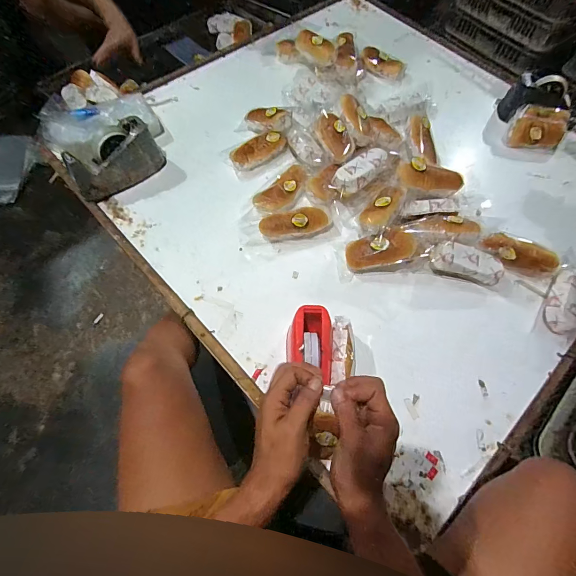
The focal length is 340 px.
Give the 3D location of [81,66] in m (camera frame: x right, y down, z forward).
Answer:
(-0.651, -0.700, 1.076)

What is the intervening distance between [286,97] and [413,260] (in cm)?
59.4

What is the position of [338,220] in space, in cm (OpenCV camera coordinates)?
(11.6, -15.3, 77.4)

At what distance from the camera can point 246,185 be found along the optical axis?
83.2cm

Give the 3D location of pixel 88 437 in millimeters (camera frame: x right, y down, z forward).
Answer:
(-531, 398, 908)

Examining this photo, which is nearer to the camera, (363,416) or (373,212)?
(363,416)

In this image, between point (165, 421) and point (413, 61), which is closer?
point (165, 421)

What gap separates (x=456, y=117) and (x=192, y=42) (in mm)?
1108

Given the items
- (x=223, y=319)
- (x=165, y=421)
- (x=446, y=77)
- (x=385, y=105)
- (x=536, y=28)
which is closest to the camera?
(x=165, y=421)

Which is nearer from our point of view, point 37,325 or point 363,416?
point 363,416

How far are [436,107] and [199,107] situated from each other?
2.344ft

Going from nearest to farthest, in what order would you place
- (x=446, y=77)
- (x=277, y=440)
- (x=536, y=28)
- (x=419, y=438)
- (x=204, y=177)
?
(x=277, y=440)
(x=419, y=438)
(x=204, y=177)
(x=446, y=77)
(x=536, y=28)

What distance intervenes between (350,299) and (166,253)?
413mm

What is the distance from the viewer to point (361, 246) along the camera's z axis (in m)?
0.703

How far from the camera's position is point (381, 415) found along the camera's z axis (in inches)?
14.13

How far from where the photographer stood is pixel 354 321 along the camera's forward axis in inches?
27.50

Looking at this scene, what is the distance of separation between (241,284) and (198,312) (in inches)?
4.24

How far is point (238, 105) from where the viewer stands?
37.43 inches

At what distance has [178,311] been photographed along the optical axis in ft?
2.265

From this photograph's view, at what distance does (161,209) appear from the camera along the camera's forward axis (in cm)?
80.6

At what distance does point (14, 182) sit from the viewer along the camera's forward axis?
3.863ft

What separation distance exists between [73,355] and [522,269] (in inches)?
44.84

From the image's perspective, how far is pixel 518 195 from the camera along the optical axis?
0.917 m
